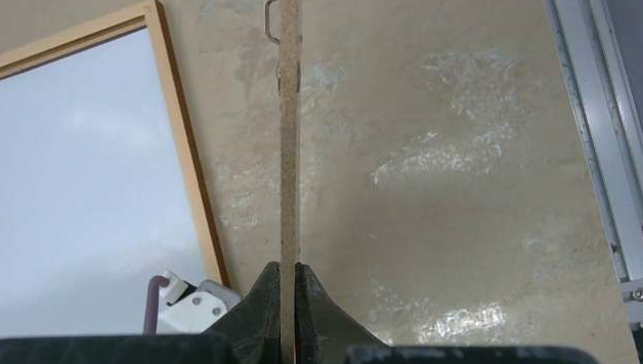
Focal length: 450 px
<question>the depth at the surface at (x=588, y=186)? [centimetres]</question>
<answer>The depth is 42.9 centimetres.</answer>
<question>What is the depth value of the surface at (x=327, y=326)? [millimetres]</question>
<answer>Maybe 88 millimetres.</answer>
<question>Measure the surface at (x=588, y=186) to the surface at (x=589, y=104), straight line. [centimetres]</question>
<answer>Around 7.8 centimetres, point to point.</answer>
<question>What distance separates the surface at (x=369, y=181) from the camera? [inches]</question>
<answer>The depth is 17.9 inches.</answer>
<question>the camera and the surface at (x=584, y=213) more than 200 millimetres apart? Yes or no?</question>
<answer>Yes.</answer>
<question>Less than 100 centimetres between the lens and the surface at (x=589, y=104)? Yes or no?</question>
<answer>Yes.</answer>
